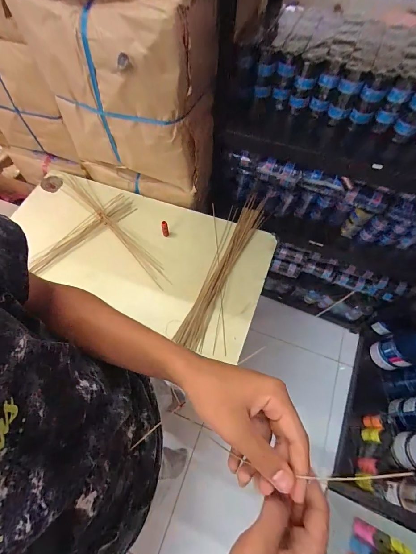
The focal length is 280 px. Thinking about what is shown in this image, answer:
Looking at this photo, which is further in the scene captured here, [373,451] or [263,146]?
[373,451]

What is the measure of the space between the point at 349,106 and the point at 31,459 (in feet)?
2.998

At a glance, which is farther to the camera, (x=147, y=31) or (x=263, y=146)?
(x=263, y=146)

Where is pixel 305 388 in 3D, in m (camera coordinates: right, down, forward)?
(0.462, 0.546, 1.446)

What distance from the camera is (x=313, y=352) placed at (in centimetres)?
148.2

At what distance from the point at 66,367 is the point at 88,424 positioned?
63 millimetres

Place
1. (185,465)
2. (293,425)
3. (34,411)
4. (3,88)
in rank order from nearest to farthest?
(34,411), (293,425), (3,88), (185,465)

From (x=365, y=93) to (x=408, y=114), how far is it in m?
0.115

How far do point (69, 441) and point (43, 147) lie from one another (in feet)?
3.413

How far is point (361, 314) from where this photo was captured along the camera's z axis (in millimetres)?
1349

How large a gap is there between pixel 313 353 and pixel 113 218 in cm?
117.9

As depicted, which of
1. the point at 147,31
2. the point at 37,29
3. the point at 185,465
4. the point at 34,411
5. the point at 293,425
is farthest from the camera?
the point at 185,465

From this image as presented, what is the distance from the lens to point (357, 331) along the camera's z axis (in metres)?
1.406

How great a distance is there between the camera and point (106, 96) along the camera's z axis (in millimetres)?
606

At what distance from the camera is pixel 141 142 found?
69.0 cm

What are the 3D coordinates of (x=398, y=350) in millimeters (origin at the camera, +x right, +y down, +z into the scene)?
(784, 306, 1276)

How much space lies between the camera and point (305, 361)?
1.489m

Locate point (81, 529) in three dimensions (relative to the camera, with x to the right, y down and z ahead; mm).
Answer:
(-124, 244, 260)

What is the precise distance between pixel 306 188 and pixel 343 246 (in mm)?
293

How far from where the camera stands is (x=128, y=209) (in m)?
0.851

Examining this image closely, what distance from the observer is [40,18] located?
1.784ft

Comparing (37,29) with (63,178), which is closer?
(37,29)

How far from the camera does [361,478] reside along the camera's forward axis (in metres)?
1.090
